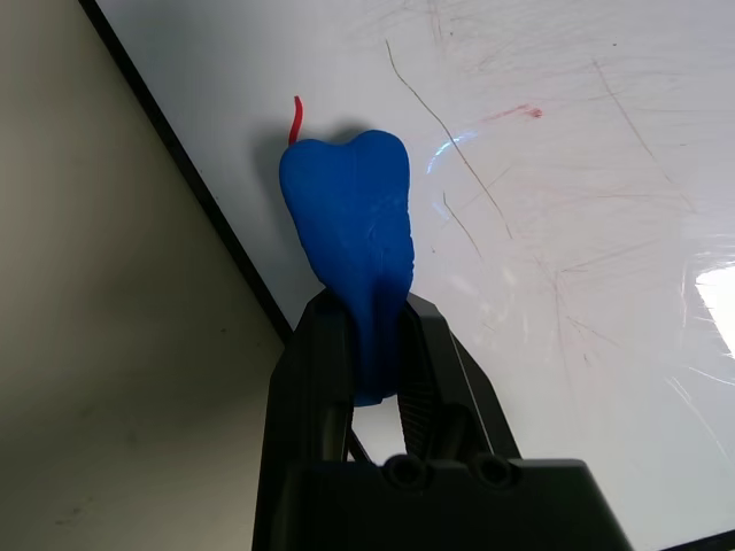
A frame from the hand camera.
What is the range offset of the blue eraser at (350, 230) behind the point at (520, 522)?

I'd say 2.3 in.

What is the range offset of the point at (361, 264) behind the point at (299, 401)?

I'd say 1.2 in.

What is the range offset of the point at (329, 258) behind the point at (281, 390)?

I'd say 1.1 in.

How far back from the lens is the point at (399, 518)?

Depth: 2.3 in.

i need the depth for the point at (467, 494)

The point at (467, 494) sits about 2.5 in away.

What's the straight distance from the point at (361, 264) over to the blue eraser at (350, 230)?

I'd say 0.4 in.

